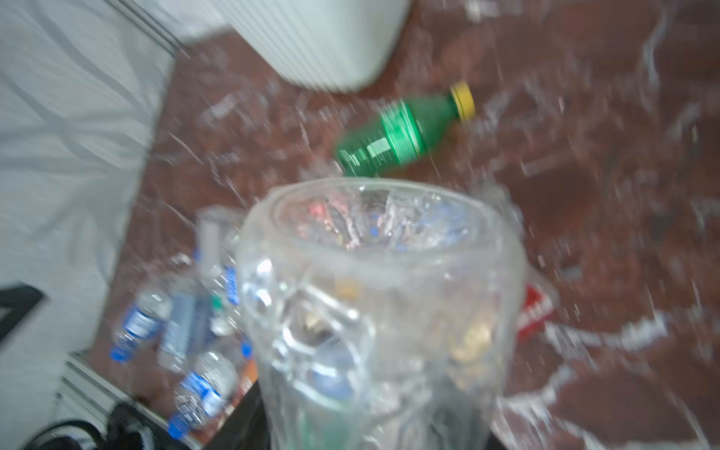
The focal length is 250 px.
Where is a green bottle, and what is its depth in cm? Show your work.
Location: (388, 143)
Endpoints: (391, 105), (421, 155)
Size in pixels = √((421 - 391)² + (155 - 105)²) = 58 px
Actual size ≈ 6.2 cm
Depth = focal length × actual size / size in pixels = 250 × 6.2 / 58 = 26.7 cm
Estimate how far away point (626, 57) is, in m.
0.25
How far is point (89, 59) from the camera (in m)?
0.54
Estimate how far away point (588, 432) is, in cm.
21.4
